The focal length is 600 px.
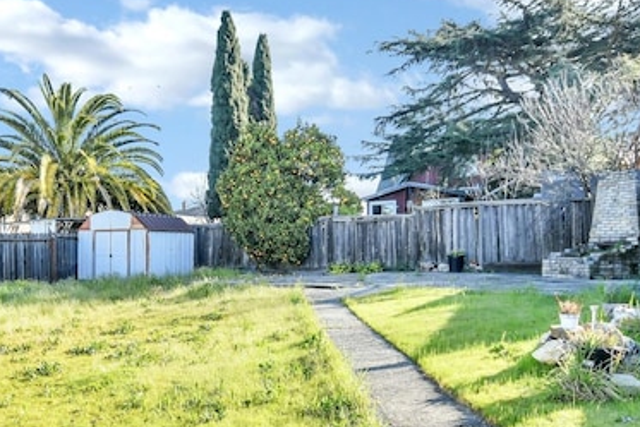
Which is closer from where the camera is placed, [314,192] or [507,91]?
[314,192]

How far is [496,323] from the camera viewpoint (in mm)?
6945

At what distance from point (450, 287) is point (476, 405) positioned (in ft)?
22.3

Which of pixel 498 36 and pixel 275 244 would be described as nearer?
pixel 275 244

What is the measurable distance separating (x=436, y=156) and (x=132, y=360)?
55.5 ft

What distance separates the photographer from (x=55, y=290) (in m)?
12.9

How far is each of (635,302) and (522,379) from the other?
11.6ft

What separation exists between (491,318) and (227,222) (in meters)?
11.9

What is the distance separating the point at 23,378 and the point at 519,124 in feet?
61.6

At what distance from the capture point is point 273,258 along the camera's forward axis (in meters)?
17.7

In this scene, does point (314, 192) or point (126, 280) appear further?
point (314, 192)

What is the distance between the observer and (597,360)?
4874mm

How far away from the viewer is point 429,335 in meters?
6.54

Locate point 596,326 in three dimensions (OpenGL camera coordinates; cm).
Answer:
(232, -98, -542)

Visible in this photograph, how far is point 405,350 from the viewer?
600 centimetres

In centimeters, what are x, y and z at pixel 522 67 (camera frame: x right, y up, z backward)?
(683, 495, -2224)

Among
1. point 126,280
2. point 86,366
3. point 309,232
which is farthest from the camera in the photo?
point 309,232

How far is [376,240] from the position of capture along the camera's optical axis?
17.6 m

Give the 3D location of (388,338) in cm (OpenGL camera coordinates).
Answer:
(74, -140, -672)

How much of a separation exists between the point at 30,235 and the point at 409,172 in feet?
43.1

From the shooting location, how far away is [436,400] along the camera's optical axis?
4.47 meters

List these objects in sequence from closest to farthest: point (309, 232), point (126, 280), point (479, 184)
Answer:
point (126, 280) → point (309, 232) → point (479, 184)

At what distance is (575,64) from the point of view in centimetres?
2055
